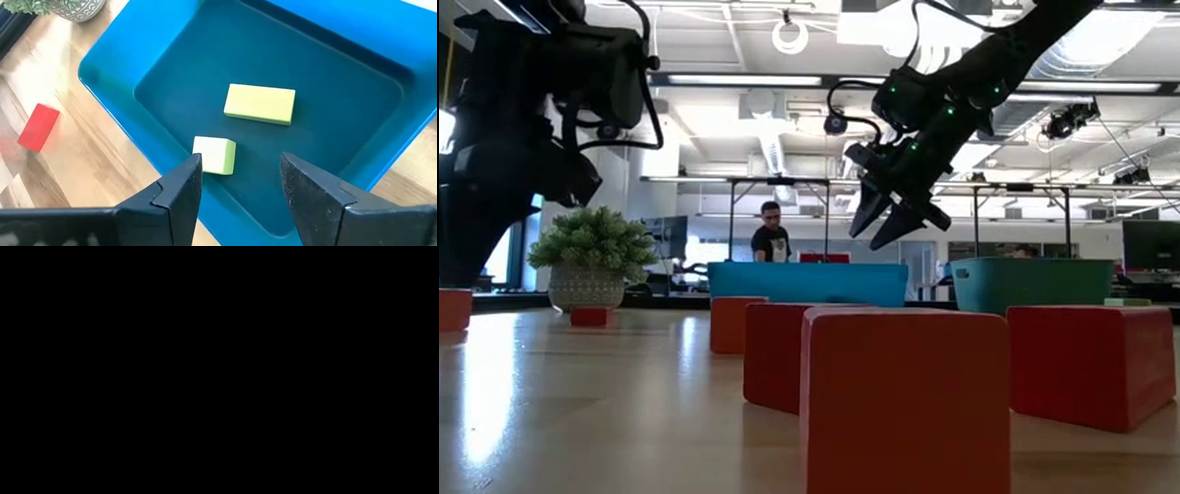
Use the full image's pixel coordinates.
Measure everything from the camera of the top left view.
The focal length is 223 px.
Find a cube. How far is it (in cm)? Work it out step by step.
Location: (215, 155)
Endpoints: (212, 173), (215, 137)
Size in the image = √((215 - 212)² + (173 - 137)²) = 36 px
Physical size ≈ 3.0 cm
Distance = focal length × physical size / size in the image = 223 × 3.0 / 36 = 18.6 cm
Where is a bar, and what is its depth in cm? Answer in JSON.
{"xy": [259, 104], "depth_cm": 19.9}
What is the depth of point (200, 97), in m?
0.24
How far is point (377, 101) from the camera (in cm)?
18.3
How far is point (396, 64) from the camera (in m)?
0.17
